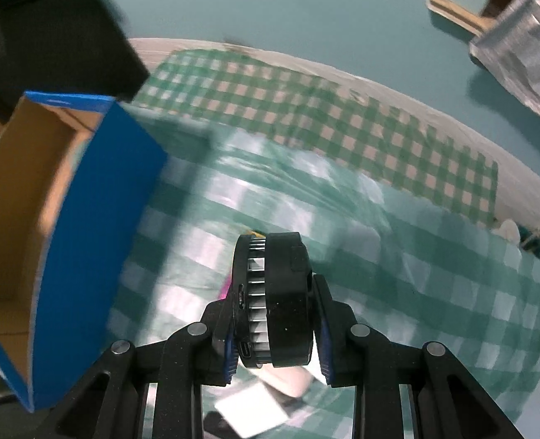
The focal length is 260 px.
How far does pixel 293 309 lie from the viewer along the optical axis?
8.0 centimetres

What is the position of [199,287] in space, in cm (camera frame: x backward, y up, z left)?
(-22.8, -6.4, 6.7)

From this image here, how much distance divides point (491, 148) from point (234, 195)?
736 mm

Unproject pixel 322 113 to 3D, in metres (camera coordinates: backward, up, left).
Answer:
(-0.605, 0.270, -0.131)

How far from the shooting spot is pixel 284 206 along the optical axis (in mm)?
236

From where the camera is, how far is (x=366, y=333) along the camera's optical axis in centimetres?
7.1

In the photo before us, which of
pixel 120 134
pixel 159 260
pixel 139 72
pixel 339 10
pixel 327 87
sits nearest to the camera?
pixel 120 134

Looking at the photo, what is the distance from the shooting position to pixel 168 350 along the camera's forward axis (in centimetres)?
6.3

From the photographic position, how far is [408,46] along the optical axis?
1.342 ft

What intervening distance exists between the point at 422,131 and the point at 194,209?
628 millimetres

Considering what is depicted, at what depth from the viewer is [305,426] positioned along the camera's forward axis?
18.8 centimetres

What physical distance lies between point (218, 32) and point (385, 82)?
20.07 inches

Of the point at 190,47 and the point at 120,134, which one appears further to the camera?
the point at 190,47

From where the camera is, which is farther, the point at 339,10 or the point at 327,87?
the point at 327,87

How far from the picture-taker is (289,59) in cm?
62.6

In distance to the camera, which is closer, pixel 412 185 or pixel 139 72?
pixel 412 185

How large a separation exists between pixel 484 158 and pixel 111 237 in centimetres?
85.4

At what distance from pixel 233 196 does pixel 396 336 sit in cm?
20.5

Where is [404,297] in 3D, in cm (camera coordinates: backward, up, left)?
(-20.7, -7.2, -12.4)

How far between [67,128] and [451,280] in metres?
0.536

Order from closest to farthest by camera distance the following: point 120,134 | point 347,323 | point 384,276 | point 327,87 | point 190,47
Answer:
point 347,323
point 120,134
point 384,276
point 327,87
point 190,47

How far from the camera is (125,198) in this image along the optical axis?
211 mm

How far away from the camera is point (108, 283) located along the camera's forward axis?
21.8 cm
